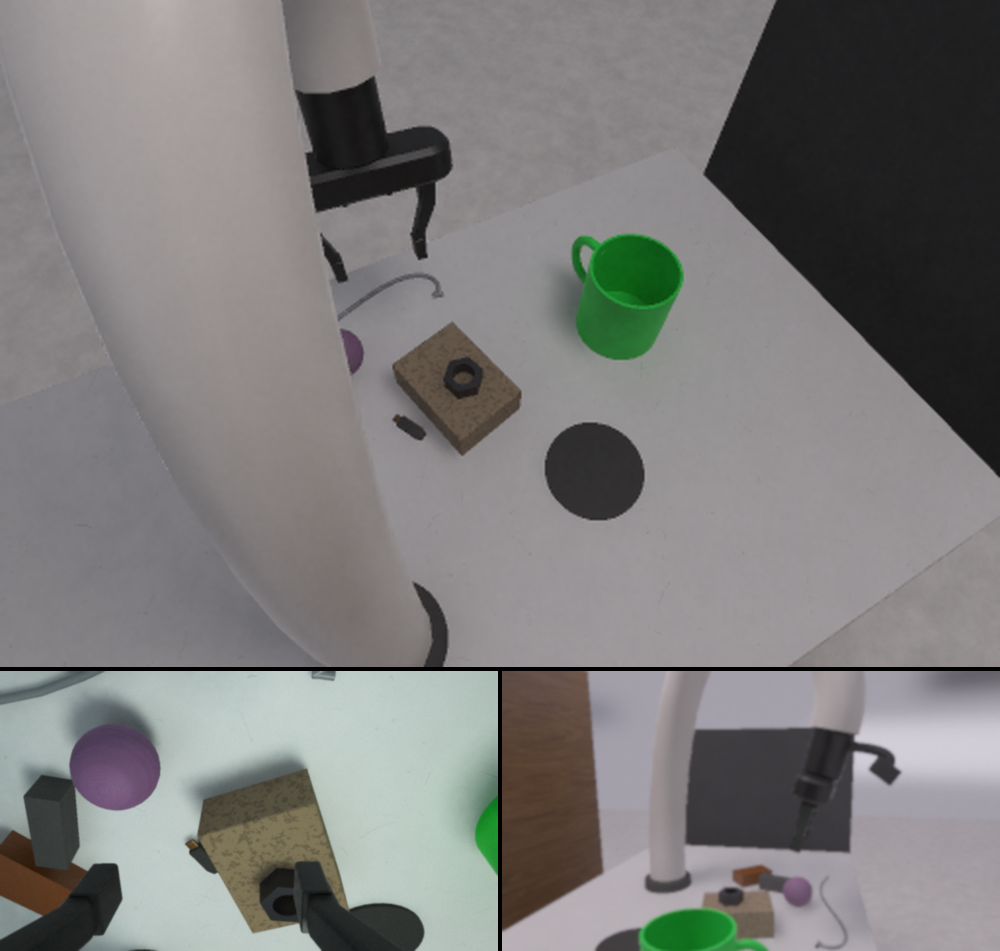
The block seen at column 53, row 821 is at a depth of 10 inches.
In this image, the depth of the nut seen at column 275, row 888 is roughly 9 inches.
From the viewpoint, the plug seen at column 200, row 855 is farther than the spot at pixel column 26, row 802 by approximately 2 inches.
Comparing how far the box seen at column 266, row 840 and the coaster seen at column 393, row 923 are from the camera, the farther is the coaster.
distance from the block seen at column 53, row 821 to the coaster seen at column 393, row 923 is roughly 11 inches
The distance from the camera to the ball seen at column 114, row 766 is 8 inches.
